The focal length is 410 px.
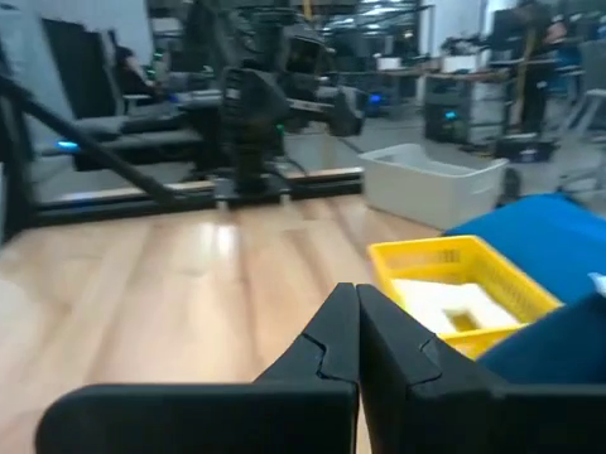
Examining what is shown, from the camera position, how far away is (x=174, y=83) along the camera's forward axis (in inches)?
49.98

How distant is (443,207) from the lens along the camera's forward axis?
21.60 inches

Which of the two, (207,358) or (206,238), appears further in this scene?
(206,238)

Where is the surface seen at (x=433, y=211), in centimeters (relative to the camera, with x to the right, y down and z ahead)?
(18.3, -2.2, 56.2)

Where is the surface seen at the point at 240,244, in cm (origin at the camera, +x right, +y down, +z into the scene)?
(-8.3, 2.3, 55.3)

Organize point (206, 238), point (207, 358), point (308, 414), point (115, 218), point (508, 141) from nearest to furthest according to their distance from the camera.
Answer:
point (308, 414), point (207, 358), point (206, 238), point (115, 218), point (508, 141)

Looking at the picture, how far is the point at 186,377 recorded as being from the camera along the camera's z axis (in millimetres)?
324

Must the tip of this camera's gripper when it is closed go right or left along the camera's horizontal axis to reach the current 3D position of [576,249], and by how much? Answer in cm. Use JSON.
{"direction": "right", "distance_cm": 22.5}

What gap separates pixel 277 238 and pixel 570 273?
352mm

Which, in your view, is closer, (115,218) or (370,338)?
(370,338)

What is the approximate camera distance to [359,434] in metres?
0.263

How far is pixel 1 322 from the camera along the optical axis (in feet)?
1.352

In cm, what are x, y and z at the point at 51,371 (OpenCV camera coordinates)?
(-20.6, 11.8, 33.9)

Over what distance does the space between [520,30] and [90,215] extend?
14.375 feet

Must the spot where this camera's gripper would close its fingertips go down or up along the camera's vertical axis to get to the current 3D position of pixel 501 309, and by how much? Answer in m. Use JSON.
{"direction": "down", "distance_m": 0.050}

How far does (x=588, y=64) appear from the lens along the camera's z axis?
289.7 cm

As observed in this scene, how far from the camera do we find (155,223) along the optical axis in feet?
2.098

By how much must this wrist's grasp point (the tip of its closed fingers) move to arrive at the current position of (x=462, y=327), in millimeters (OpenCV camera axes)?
(123, 68, 237)

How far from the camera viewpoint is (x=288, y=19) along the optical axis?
1.632ft

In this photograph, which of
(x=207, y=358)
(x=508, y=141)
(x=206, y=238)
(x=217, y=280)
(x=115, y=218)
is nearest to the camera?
(x=207, y=358)

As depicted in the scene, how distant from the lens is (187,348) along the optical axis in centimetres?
35.7

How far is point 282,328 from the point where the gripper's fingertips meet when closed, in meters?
0.280

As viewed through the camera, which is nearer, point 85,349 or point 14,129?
point 85,349

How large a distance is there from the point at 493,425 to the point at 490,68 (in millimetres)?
4630

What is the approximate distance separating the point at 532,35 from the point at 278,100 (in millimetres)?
4318

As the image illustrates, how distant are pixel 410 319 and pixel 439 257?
34.5cm

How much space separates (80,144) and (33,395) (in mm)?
419
